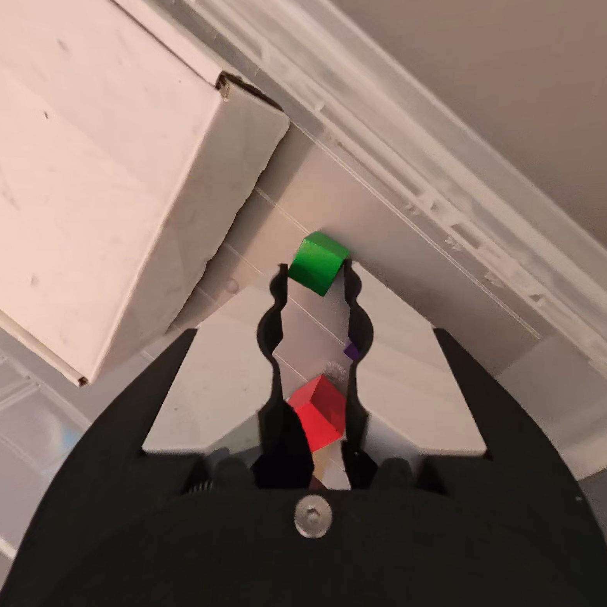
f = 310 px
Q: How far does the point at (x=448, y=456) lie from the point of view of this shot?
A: 6.1 cm
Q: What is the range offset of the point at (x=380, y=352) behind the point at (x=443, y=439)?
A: 2.1 cm
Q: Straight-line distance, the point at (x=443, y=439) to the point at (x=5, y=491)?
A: 18.7 cm
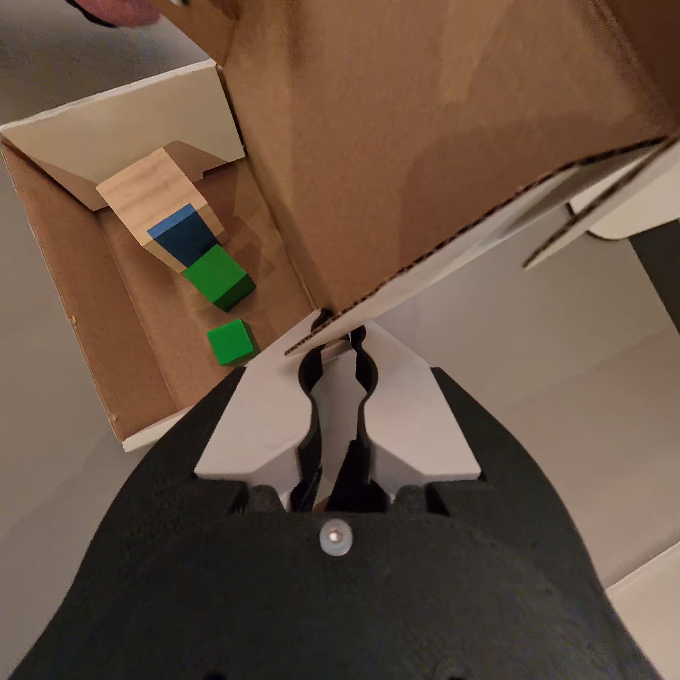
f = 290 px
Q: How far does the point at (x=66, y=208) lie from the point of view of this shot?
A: 15.4 cm
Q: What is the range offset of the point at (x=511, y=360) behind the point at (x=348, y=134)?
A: 9.1 cm
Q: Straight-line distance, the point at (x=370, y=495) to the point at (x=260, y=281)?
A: 14.8 cm
